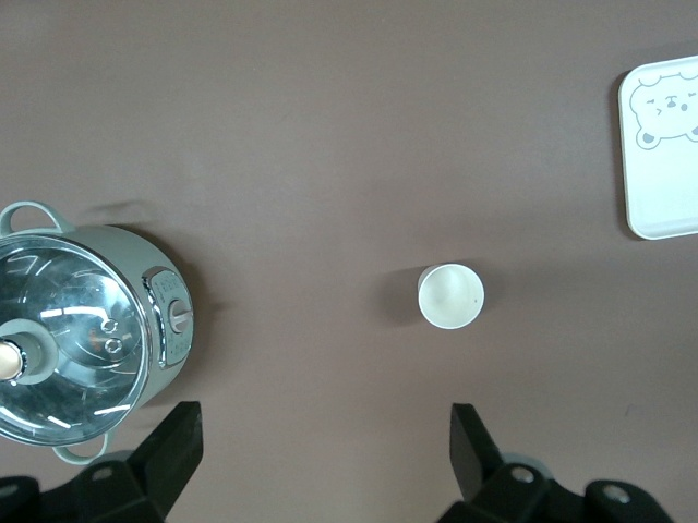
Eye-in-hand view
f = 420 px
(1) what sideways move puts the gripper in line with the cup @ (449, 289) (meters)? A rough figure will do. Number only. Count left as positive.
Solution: -0.12
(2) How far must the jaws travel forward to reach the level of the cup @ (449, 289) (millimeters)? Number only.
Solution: 331
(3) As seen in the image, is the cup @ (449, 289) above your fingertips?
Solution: yes
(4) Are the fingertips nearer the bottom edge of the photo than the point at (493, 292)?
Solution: yes
